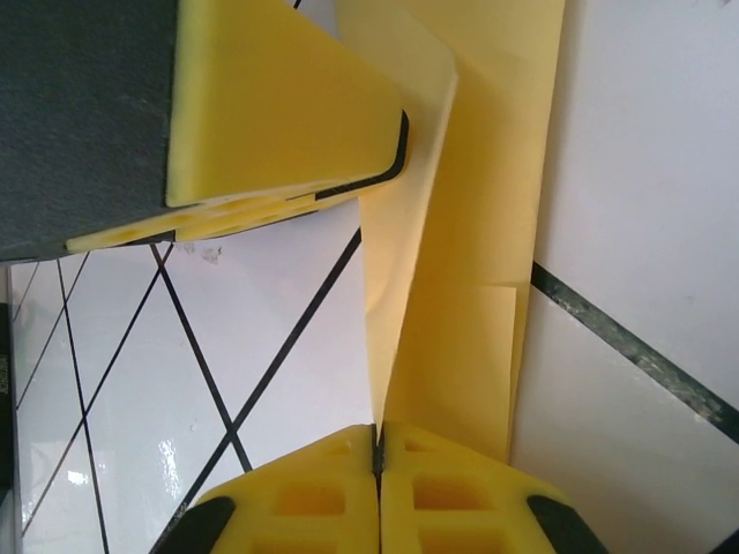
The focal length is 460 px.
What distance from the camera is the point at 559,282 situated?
0.294ft

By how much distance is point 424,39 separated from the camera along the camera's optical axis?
0.390ft

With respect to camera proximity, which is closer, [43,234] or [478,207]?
[43,234]

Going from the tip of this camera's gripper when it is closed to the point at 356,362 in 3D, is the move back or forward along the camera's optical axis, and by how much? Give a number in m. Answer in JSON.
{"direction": "forward", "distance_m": 0.028}

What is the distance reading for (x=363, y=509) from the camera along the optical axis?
0.060 metres

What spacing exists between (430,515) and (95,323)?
0.261 meters

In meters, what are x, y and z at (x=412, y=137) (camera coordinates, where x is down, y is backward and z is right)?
(-0.036, -0.114, 0.011)

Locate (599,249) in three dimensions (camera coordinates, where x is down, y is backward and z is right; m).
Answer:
(-0.006, -0.086, 0.044)

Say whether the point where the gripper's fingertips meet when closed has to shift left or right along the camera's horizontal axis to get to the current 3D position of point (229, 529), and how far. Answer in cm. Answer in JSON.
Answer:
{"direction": "left", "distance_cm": 1.9}

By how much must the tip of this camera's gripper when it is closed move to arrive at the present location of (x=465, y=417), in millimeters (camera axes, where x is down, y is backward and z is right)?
(-6, -3, 18)

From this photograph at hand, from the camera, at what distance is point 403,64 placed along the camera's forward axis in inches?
4.82

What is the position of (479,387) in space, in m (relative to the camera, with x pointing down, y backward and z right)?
(0.022, -0.094, 0.023)

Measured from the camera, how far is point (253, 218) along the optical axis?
109 millimetres

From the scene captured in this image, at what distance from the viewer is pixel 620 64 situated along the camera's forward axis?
0.090 m

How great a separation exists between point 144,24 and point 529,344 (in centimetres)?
8.4

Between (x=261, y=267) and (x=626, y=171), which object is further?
(x=261, y=267)

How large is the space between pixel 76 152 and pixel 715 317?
3.96 inches

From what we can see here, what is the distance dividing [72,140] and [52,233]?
0.014 metres

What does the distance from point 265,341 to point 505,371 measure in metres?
0.084

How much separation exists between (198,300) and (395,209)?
0.347 ft

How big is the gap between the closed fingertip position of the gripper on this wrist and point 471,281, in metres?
0.041

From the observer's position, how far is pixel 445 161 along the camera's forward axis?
0.351ft

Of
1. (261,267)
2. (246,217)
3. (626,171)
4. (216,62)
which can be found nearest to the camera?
(216,62)

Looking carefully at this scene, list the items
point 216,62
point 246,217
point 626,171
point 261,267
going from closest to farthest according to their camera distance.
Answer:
point 216,62 → point 626,171 → point 246,217 → point 261,267

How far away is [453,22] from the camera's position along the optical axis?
4.51 inches

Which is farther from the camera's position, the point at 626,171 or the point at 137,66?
the point at 626,171

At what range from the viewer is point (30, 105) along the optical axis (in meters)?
0.065
